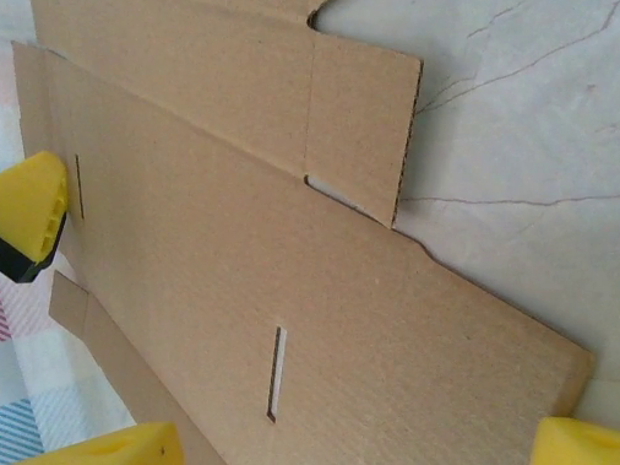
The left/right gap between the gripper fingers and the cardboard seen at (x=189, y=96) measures 6 cm left.
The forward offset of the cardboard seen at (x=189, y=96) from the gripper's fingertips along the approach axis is 11 cm.
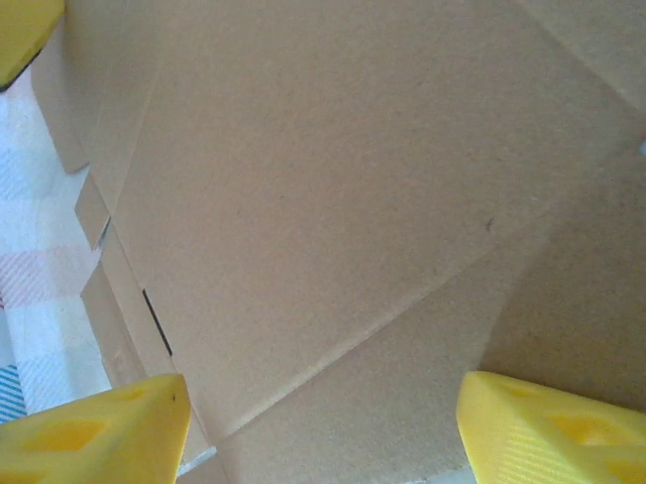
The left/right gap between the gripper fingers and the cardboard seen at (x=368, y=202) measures 1 cm right.
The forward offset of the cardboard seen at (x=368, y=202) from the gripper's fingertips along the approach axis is 3 cm.
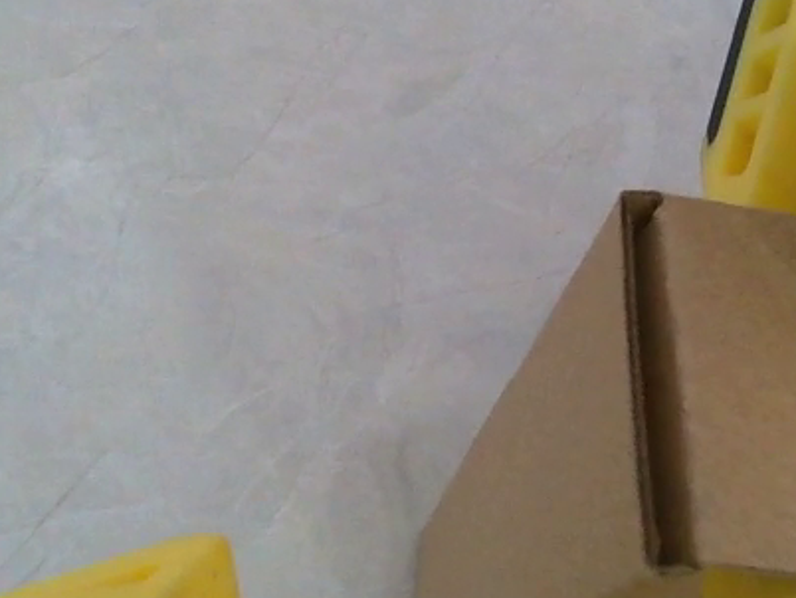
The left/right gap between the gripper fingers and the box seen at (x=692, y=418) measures 2 cm right.
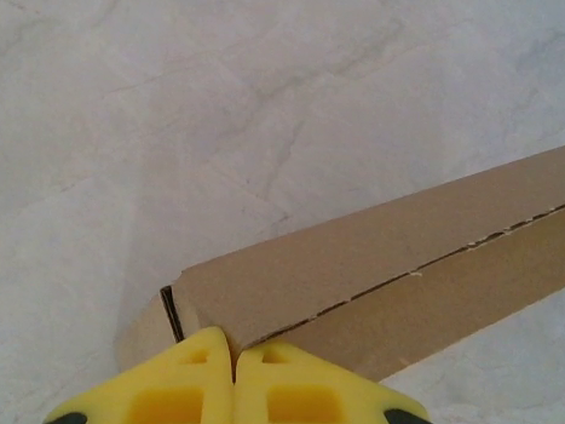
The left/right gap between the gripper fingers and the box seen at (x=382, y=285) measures 3 cm right.
